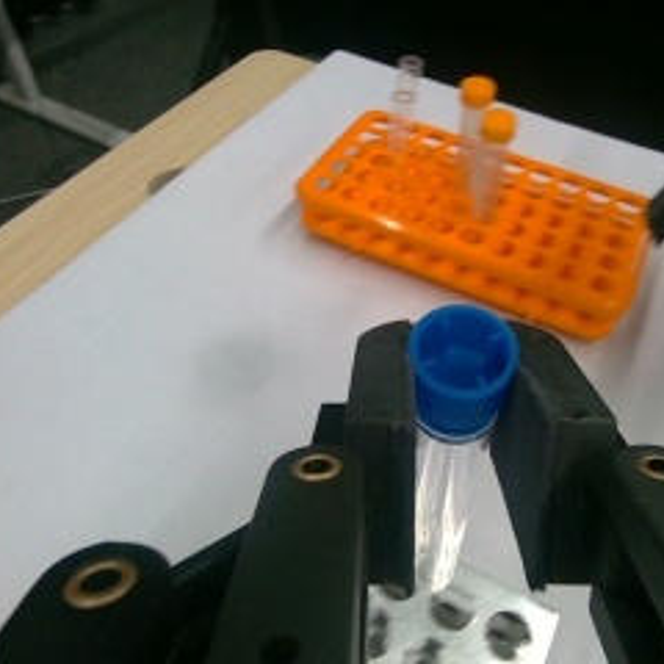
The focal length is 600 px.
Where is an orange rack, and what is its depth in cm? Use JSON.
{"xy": [546, 261], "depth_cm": 39.6}
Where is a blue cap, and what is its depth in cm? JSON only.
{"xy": [460, 349], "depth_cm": 10.3}
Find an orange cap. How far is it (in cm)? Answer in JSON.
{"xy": [477, 87], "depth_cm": 36.6}
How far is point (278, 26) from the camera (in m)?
0.808
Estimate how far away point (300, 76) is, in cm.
64.9
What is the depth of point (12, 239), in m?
0.471
